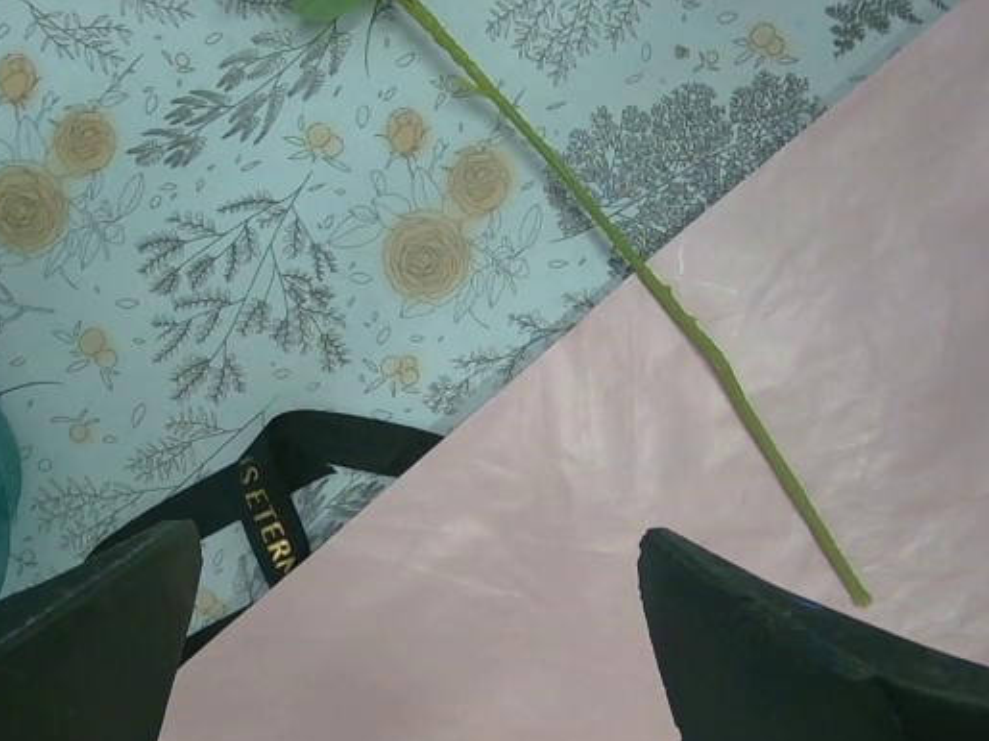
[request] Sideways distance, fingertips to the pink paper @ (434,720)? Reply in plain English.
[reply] For the pink paper: 0.007 m right.
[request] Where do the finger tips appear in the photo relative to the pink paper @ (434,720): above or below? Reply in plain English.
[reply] In the photo, the finger tips are above the pink paper @ (434,720).
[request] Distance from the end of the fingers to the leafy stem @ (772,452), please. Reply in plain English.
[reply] The leafy stem @ (772,452) is 0.259 m away.
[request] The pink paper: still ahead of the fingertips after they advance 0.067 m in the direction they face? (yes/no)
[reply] no
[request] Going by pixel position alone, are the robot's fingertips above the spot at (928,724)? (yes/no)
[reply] Yes.
